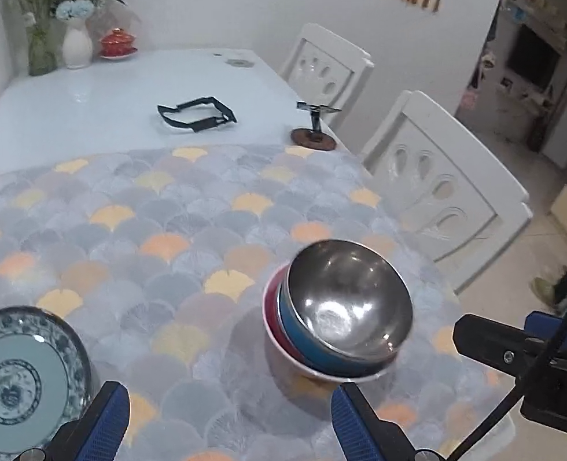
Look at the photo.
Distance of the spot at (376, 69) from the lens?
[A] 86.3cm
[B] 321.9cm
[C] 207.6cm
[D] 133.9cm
D
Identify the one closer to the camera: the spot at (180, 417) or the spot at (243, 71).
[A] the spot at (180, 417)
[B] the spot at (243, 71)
A
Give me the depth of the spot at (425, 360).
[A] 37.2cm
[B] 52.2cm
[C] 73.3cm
A
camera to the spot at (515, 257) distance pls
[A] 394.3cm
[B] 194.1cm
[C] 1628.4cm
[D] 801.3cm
B
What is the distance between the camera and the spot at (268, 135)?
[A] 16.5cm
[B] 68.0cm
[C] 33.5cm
B
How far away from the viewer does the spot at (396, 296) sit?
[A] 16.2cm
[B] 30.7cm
B
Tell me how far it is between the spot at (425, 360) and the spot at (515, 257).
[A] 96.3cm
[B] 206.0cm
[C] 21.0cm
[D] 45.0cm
B
